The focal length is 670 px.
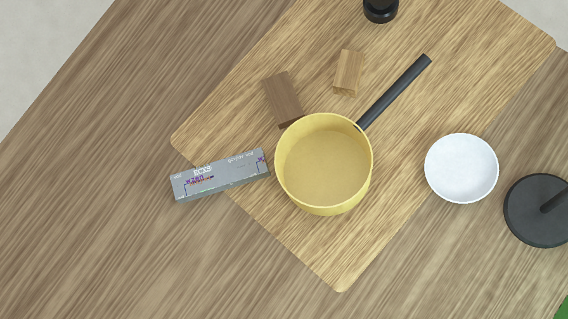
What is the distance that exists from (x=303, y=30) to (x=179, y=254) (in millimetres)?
496

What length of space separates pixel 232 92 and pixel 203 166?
167mm

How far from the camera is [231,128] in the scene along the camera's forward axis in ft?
4.204

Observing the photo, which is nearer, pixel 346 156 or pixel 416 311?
pixel 416 311

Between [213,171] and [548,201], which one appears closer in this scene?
[548,201]

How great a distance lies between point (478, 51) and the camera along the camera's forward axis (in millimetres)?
1262

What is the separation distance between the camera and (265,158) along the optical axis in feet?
4.053

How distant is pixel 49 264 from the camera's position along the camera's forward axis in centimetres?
125.9

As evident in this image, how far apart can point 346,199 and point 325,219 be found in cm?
5.4

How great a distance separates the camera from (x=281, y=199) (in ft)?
4.054

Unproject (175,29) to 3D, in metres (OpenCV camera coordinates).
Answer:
(-0.218, -0.263, 1.350)

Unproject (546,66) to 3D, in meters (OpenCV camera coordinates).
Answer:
(0.487, -0.174, 1.242)

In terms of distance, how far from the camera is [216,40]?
133.3cm

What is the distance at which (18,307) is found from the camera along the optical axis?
124.5 cm

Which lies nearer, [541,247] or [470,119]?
[541,247]

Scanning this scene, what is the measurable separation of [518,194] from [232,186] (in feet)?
1.681

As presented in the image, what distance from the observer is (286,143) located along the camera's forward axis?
1208mm
